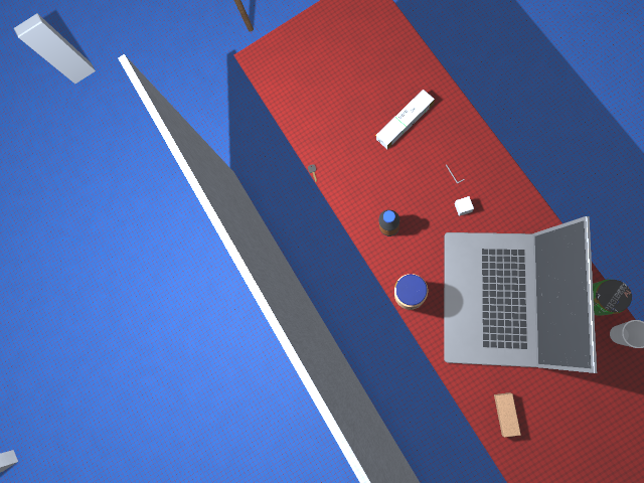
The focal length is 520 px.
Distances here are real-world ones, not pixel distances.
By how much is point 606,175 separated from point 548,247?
106.3cm

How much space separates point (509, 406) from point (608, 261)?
1.087m

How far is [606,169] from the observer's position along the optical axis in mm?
2175

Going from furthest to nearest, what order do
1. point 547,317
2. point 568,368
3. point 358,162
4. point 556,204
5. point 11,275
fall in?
point 11,275, point 556,204, point 358,162, point 547,317, point 568,368

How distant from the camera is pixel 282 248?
2.297m

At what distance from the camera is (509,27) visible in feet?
7.713

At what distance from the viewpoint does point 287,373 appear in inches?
86.24

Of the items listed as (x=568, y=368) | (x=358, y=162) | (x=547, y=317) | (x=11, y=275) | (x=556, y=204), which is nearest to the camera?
(x=568, y=368)

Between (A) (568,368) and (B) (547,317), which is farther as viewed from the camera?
(B) (547,317)

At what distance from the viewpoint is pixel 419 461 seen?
2.057m

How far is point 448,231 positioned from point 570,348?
429 millimetres

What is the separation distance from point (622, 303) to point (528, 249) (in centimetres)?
25.8

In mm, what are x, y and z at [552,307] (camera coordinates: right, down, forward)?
(575, 164, 1303)

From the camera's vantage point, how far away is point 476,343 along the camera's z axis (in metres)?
1.381

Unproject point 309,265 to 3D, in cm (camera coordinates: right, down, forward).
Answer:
(-5.4, 10.2, 226.6)

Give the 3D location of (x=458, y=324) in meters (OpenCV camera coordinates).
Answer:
(0.364, 0.221, 1.397)

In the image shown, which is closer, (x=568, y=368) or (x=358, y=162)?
(x=568, y=368)

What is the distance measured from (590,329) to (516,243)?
32.4 cm

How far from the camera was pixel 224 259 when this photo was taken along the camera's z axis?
2.323 m

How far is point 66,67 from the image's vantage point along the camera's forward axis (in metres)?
2.481

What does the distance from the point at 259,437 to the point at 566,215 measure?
1.561 metres

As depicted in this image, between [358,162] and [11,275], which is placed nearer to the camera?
[358,162]

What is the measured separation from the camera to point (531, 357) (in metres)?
1.356
